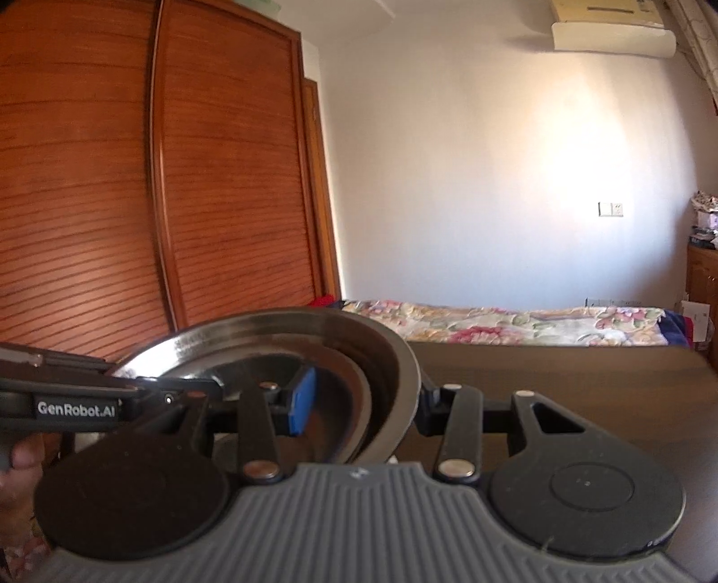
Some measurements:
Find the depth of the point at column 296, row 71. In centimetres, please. I'd say 125.4 centimetres.
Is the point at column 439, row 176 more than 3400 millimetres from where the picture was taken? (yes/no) No
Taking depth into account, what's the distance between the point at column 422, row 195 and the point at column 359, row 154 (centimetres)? Approximately 57.3 centimetres.
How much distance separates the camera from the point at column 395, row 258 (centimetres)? The point at column 395, row 258 sits about 235.0 centimetres away.
